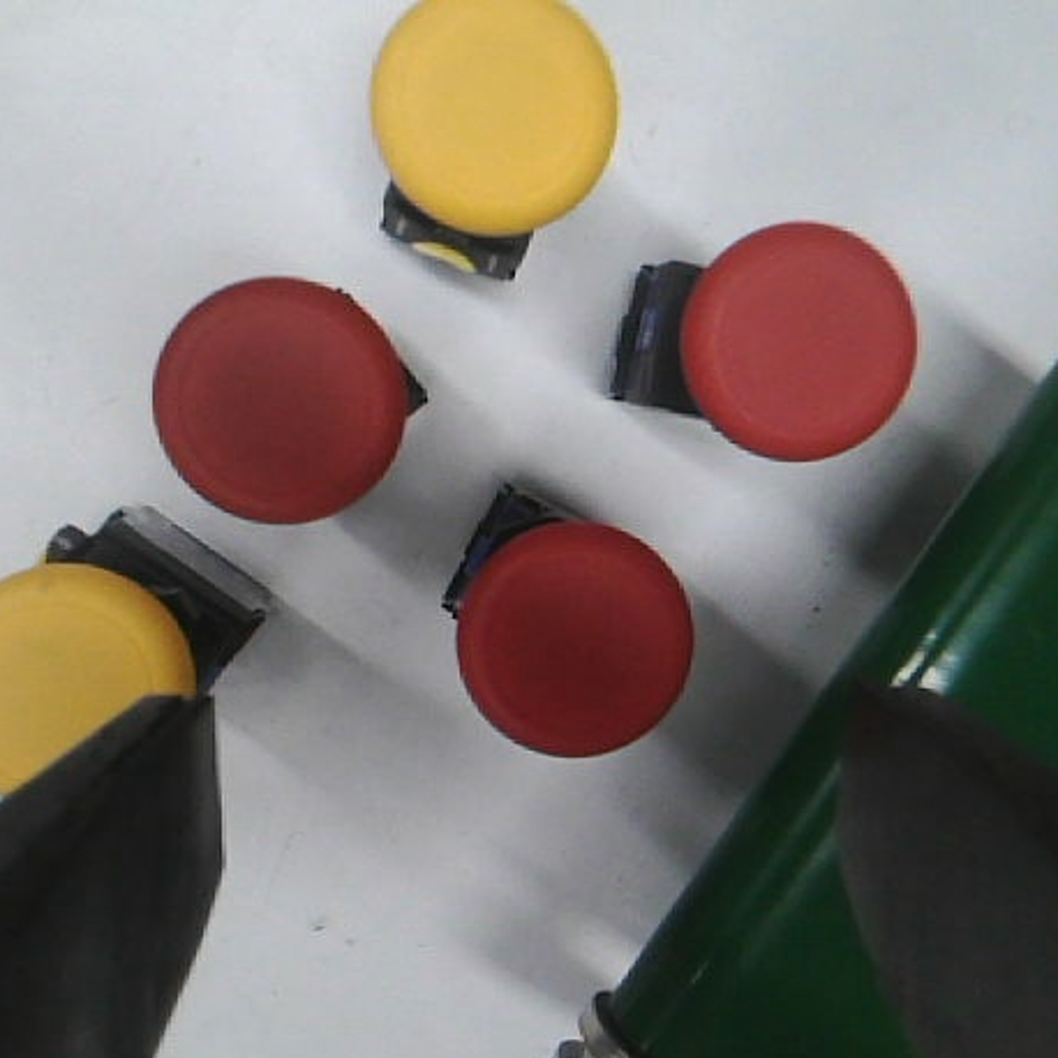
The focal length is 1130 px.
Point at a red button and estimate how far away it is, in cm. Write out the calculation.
Position in the image: (280, 382)
Edge pixels: (155, 399), (405, 399)
Size in pixels = 405 - 155 = 250 px
Actual size ≈ 3.8 cm
Distance = focal length · actual size / size in pixels = 1130 · 3.8 / 250 = 17.2 cm
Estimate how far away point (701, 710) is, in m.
0.262
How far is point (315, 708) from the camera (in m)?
0.254
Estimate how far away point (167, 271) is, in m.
0.242
